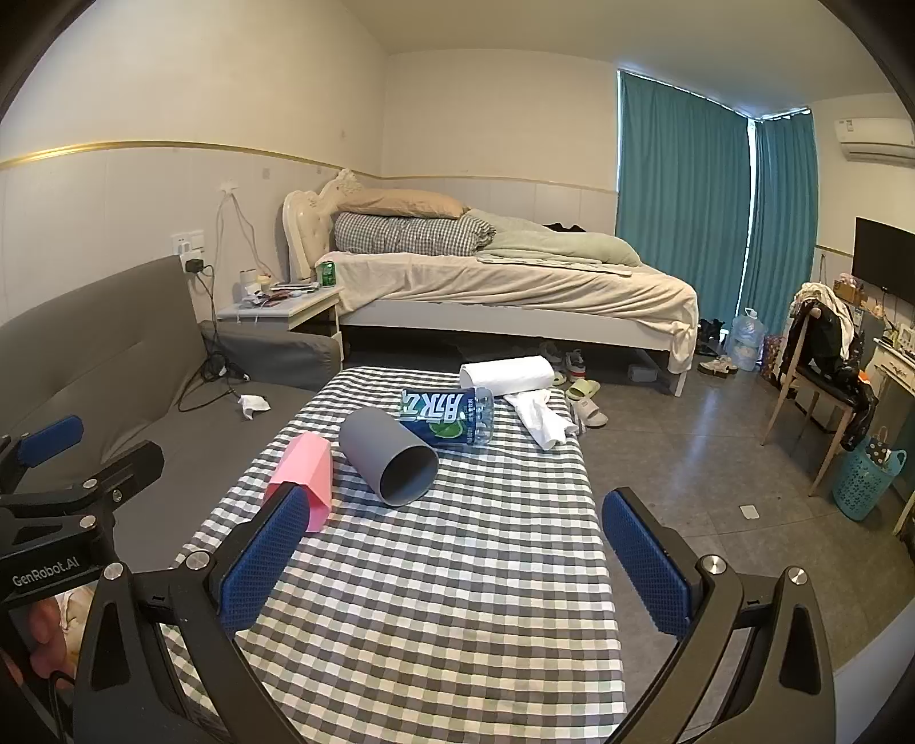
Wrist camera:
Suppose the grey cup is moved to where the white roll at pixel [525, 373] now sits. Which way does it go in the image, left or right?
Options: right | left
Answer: right
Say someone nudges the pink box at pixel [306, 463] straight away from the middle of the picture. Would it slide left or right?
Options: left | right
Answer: left
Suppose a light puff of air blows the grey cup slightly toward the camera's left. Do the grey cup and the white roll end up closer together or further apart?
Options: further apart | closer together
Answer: further apart
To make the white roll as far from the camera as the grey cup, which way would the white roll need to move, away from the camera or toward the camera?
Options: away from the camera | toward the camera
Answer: toward the camera
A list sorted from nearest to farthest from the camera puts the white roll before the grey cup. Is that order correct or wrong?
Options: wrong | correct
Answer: wrong
